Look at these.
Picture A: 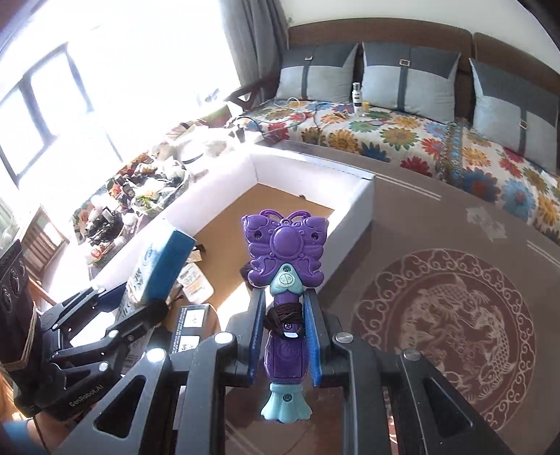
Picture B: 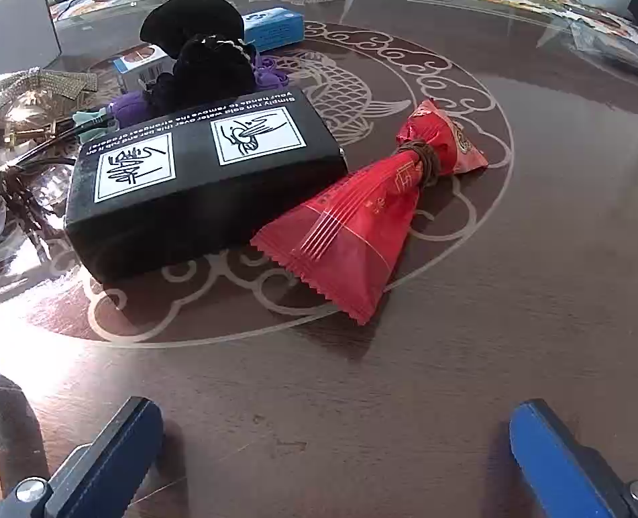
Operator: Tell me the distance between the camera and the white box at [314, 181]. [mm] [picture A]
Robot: It's 429 mm away.
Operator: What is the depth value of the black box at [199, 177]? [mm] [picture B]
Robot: Estimated at 132 mm.
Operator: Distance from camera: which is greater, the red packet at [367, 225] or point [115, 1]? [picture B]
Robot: Point [115, 1], I'd say.
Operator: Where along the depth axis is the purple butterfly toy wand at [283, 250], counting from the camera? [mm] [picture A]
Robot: The purple butterfly toy wand at [283, 250] sits about 119 mm away.
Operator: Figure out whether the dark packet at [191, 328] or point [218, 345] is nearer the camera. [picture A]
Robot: Point [218, 345] is closer to the camera.
